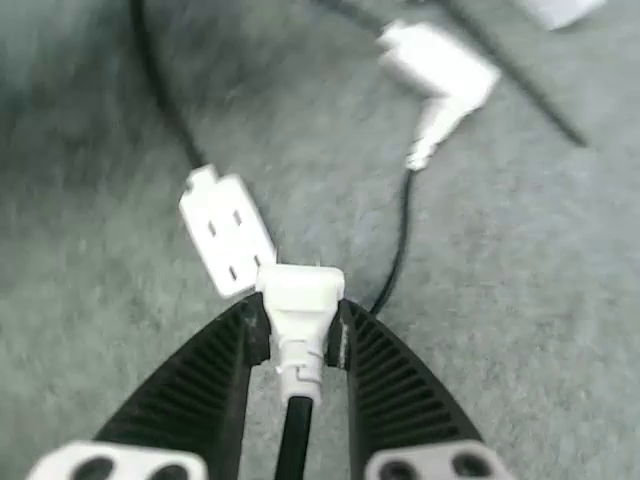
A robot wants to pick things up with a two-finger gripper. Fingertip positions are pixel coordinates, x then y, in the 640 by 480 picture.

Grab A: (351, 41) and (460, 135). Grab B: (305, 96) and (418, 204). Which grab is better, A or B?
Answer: A

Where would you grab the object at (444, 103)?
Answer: [[395, 123], [442, 23]]

